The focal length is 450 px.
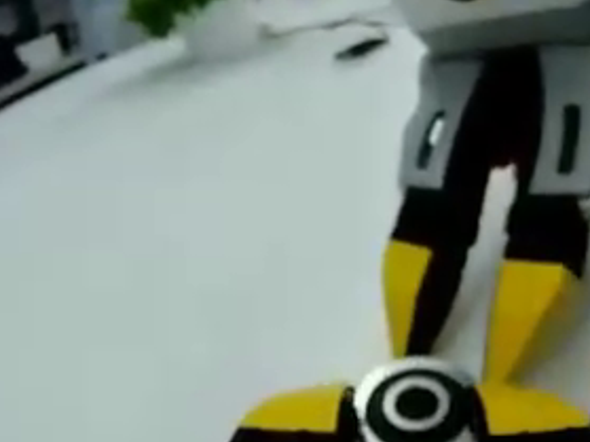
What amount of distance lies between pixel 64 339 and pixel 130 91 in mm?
568

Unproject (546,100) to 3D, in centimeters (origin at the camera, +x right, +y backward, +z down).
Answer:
(8.5, -13.2, -4.1)

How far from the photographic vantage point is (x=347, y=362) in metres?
0.165

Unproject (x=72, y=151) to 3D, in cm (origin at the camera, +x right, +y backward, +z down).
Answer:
(-26.2, -47.3, -7.2)

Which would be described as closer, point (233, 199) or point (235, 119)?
point (233, 199)

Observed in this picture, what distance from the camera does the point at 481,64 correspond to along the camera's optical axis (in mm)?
159

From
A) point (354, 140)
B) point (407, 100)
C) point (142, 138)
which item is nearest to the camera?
point (354, 140)

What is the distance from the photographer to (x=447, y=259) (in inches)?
6.11

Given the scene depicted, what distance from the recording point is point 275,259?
0.231m

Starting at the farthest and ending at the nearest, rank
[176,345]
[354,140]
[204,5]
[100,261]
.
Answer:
[204,5] > [354,140] > [100,261] > [176,345]

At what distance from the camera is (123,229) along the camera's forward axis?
29.1cm

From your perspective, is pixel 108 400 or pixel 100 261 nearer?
pixel 108 400

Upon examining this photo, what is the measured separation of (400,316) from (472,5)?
11.2 cm

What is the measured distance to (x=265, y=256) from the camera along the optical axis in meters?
0.235

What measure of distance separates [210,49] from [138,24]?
139mm

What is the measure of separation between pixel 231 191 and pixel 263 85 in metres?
0.273

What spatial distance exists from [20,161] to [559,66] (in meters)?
0.575

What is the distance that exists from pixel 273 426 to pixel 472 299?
0.116 meters

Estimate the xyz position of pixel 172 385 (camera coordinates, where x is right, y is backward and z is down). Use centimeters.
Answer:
(-5.3, -17.1, 6.7)

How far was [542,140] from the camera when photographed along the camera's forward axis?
12.9cm

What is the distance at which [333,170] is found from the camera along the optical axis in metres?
0.303

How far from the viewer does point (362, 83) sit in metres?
0.468

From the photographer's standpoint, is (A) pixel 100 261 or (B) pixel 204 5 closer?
(A) pixel 100 261
